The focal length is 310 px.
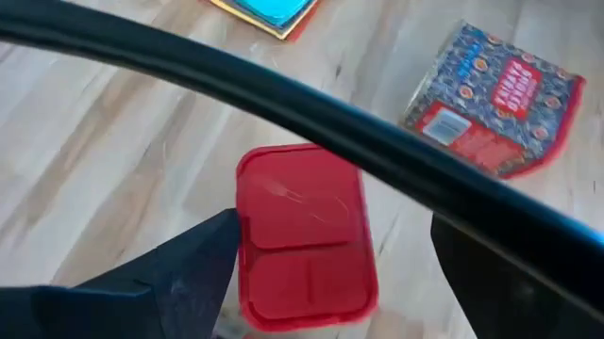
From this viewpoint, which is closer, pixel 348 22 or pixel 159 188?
pixel 159 188

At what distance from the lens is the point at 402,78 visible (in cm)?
22.7

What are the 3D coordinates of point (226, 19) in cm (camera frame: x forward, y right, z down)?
(23.4, -6.2, -11.7)

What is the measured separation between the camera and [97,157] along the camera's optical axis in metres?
0.195

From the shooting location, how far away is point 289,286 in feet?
0.332

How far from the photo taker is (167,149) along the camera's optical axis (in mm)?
199

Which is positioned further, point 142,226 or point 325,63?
point 325,63

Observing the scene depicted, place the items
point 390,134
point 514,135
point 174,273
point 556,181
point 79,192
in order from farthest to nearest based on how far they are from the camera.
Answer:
point 556,181 > point 79,192 > point 514,135 > point 174,273 > point 390,134

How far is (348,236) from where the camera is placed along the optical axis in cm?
10.7

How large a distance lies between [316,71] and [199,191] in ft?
0.390

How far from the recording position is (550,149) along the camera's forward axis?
0.534 feet

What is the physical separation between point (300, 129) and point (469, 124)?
0.524 ft

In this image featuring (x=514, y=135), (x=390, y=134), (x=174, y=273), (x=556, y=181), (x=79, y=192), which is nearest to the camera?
(x=390, y=134)

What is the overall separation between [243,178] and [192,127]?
112 millimetres

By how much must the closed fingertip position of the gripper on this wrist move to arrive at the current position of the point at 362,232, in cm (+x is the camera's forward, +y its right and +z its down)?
(-0.1, 1.0, 0.3)

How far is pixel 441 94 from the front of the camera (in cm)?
17.1

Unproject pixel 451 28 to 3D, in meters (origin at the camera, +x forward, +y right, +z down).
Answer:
(0.243, 0.117, -0.114)

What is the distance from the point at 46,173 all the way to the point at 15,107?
5.5 cm

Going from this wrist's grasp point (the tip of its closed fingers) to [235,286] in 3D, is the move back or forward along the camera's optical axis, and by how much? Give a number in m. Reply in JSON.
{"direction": "forward", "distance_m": 0.067}

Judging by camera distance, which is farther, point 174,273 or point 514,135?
point 514,135

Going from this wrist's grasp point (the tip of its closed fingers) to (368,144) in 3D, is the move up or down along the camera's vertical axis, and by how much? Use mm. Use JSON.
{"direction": "up", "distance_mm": 22}

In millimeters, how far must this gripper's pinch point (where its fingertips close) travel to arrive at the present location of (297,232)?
14

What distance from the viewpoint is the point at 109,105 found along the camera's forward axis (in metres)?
0.206

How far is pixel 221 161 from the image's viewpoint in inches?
7.84

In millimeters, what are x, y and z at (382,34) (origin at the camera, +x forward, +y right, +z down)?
(238, 60, -107)

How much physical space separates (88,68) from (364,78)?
0.648 ft

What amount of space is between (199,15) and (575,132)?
0.960 ft
